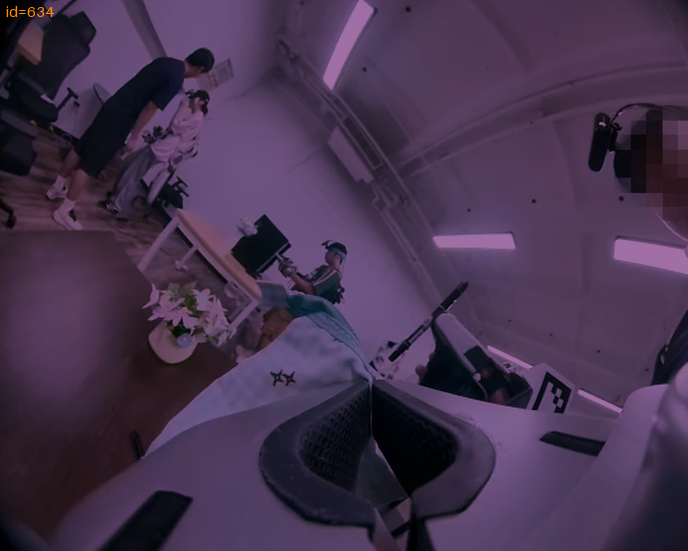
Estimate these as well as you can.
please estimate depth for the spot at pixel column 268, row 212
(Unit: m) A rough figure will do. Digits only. 3.1
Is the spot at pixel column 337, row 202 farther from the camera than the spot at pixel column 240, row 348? Yes
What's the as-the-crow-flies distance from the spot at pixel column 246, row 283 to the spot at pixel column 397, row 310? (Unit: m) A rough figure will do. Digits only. 3.3
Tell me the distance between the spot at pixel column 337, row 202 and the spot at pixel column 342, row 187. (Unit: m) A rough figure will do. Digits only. 0.3
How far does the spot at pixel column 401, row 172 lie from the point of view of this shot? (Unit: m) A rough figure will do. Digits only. 3.2
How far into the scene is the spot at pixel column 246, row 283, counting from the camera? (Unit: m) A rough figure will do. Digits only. 1.5
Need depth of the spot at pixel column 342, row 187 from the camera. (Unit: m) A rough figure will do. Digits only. 3.4
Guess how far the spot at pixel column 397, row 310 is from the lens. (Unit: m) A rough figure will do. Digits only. 4.0
